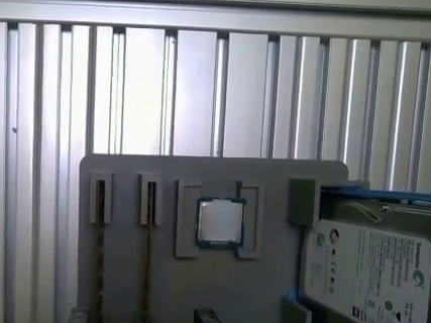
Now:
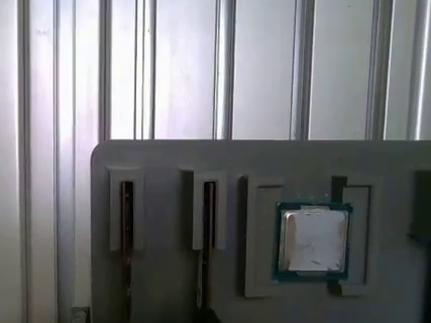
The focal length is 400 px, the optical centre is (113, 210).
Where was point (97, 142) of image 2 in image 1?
[84, 155]
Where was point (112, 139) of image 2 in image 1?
[94, 153]
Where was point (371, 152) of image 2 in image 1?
[258, 166]
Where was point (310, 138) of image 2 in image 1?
[223, 155]
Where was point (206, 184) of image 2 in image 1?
[149, 183]
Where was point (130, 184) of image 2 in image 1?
[103, 182]
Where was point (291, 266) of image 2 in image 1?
[205, 238]
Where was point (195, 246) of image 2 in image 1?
[142, 222]
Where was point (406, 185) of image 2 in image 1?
[284, 187]
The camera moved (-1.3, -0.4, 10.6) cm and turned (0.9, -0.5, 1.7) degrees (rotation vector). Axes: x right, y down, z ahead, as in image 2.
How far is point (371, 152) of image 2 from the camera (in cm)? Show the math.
Same point in image 1: (258, 166)
Lens distortion: small
With the camera's turn undone = (258, 166) rotated by (-0.9, 0.5, -1.7) degrees = (260, 168)
Parallax in x = 260 - 371 = -111 px
Pixels from centre = 260 - 113 = 147 px
Depth = (focal length × move right - pixels from centre × move ahead) / parallax = (400 × (-1.3) - 147 × 10.6) / (-111) = (-520 - 1558.2) / (-111) = -2078.2 / (-111) = 18.7 cm
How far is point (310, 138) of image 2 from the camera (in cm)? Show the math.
Same point in image 1: (223, 155)
Lens distortion: small
With the camera's turn undone = (223, 155) rotated by (-0.9, 0.5, -1.7) degrees = (225, 158)
Parallax in x = 225 - 310 = -85 px
Pixels from centre = 225 - 113 = 112 px
Depth = (focal length × move right - pixels from centre × move ahead) / parallax = (400 × (-1.3) - 112 × 10.6) / (-85) = (-520 - 1187.2) / (-85) = -1707.2 / (-85) = 20.1 cm
